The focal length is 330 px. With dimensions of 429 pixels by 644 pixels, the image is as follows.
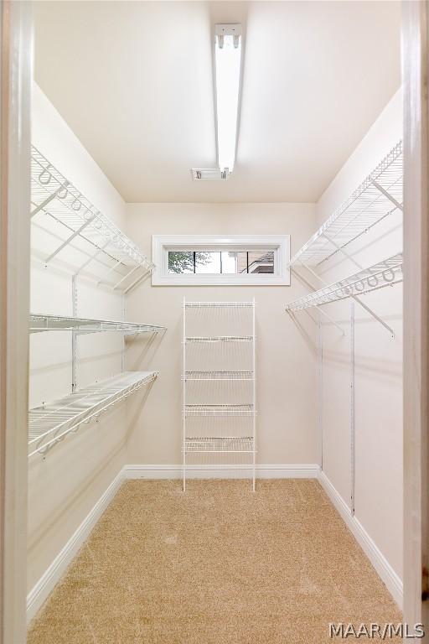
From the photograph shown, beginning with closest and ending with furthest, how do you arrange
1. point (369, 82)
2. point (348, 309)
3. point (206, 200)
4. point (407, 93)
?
point (407, 93) < point (369, 82) < point (348, 309) < point (206, 200)

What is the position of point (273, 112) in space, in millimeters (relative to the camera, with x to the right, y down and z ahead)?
(301, -1064, 1692)

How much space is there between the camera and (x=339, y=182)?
236cm

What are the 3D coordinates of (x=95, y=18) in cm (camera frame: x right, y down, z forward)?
(-43, -110, 120)

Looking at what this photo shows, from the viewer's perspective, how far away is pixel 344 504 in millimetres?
2256

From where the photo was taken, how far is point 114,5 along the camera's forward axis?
1.16 m

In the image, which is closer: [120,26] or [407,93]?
[407,93]

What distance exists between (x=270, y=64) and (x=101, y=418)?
7.44ft

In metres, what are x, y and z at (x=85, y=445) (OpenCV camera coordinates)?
(-0.81, 0.78, 2.10)

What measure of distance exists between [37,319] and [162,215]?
2.17 metres

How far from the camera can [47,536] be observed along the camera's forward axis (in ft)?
5.37

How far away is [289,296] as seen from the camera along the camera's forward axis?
9.78 ft

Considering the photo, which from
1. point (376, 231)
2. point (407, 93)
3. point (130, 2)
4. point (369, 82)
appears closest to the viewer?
point (407, 93)

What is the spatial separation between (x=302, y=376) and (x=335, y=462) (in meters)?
0.75

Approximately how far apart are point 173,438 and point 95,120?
2.43 metres

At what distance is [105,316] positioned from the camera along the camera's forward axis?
247 cm

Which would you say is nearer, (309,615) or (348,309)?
(309,615)

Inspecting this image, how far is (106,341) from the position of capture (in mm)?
2504

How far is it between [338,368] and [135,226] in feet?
6.84

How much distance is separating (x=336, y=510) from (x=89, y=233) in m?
2.52

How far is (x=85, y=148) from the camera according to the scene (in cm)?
205

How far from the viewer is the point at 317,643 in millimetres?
1378

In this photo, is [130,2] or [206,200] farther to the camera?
[206,200]
